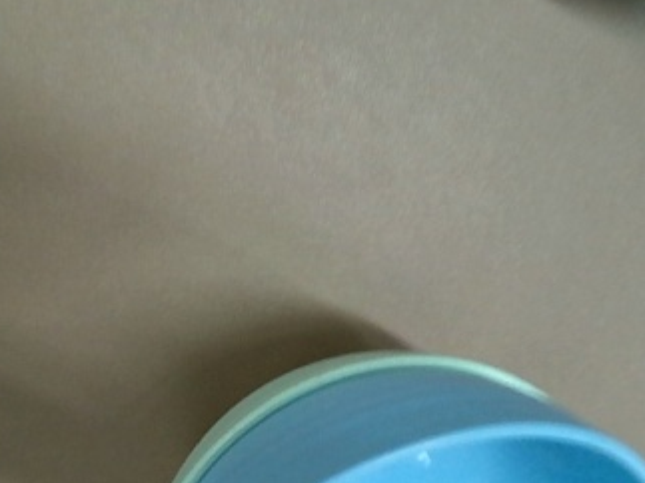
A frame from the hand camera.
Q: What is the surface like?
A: Plain and greyish-brown
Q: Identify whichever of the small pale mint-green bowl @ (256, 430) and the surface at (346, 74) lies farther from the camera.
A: The surface at (346, 74)
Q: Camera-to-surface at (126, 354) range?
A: 0.22 meters
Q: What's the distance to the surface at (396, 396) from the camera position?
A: 0.18 meters
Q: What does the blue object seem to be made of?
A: Probably plastic
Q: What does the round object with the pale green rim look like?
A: A bowl or cup, partly in view
